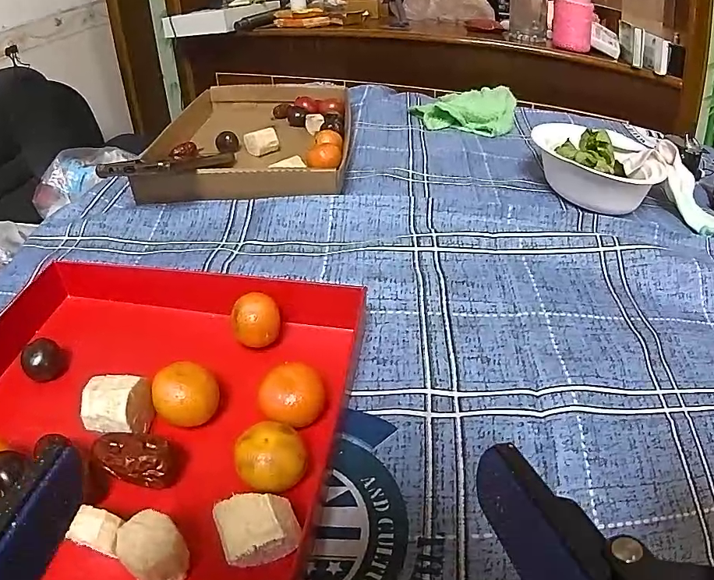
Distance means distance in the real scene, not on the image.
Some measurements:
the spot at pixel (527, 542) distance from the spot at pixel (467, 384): 186 millimeters
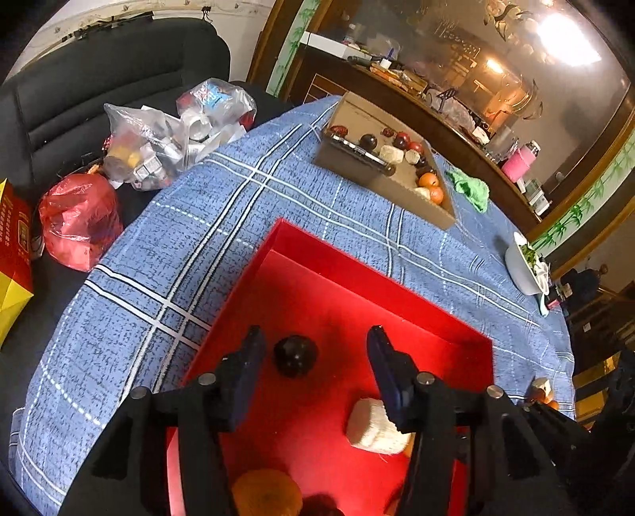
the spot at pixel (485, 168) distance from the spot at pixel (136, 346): 965 millimeters
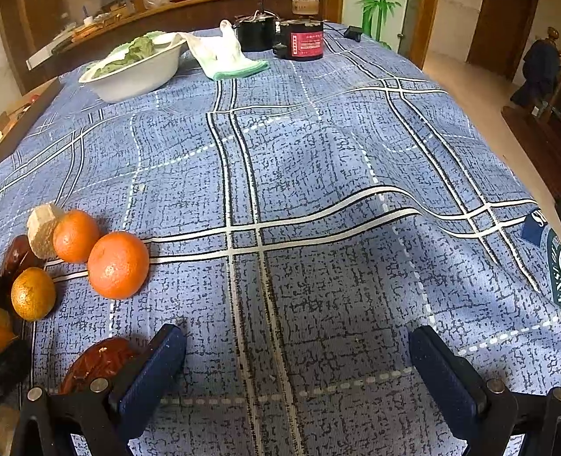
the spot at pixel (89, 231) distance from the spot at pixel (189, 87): 203 millimeters
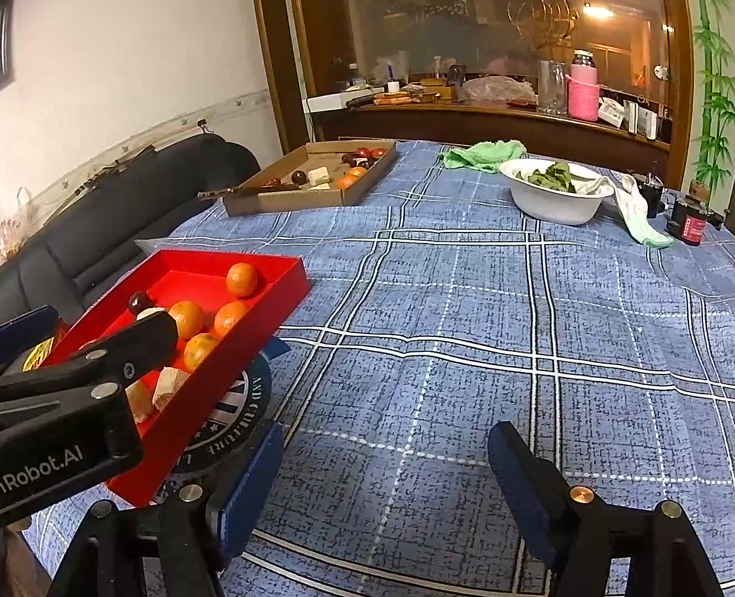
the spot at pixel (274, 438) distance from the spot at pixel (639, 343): 262 millimeters
